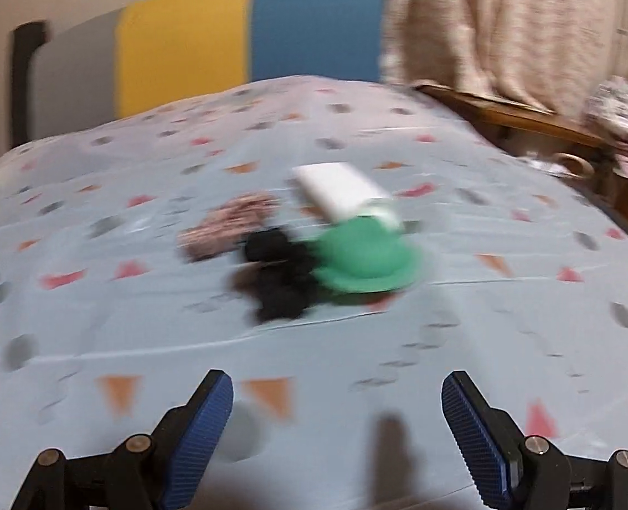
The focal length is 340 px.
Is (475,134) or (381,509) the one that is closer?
(381,509)

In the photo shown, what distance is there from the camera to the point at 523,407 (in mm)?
141

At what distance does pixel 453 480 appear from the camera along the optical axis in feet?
0.375

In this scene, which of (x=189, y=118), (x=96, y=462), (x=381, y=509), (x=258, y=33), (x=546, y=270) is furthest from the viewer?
(x=258, y=33)

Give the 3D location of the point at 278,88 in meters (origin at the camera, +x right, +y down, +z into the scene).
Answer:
(-0.072, -0.323, 0.602)

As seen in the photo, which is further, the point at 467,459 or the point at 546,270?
the point at 546,270

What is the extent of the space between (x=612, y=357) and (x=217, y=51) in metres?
1.000

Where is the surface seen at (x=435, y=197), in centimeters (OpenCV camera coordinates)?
(11.7, -5.8, 31.6)

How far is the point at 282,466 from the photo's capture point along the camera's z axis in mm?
126

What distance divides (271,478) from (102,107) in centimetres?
105.2

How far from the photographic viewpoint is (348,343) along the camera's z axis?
18.4 centimetres

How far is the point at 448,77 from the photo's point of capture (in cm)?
91.3

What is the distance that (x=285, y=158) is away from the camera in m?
0.382

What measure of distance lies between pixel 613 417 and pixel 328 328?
0.623ft

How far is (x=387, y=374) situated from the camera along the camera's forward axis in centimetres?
16.6

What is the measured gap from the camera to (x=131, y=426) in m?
0.136

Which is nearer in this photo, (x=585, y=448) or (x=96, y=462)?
(x=96, y=462)

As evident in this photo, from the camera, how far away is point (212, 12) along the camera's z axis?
2.400ft

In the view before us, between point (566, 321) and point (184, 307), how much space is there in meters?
0.265

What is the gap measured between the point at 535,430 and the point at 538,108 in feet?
3.813

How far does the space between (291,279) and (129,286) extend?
12.4 cm

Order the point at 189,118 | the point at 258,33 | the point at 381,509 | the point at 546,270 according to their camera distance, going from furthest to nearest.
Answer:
the point at 258,33 > the point at 189,118 > the point at 546,270 > the point at 381,509

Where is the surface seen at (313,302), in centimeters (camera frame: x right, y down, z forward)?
(0.0, 2.9, 20.7)
